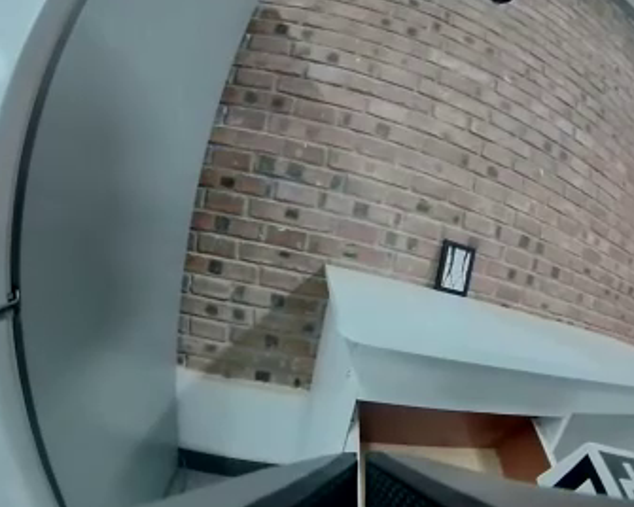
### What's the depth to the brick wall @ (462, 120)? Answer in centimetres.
79.4 centimetres

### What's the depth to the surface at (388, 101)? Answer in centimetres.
78.7 centimetres

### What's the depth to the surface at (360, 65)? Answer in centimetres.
78.0 centimetres

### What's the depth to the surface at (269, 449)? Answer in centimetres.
81.1 centimetres

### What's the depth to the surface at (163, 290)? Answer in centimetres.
63.3 centimetres

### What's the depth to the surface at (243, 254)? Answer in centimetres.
79.5 centimetres

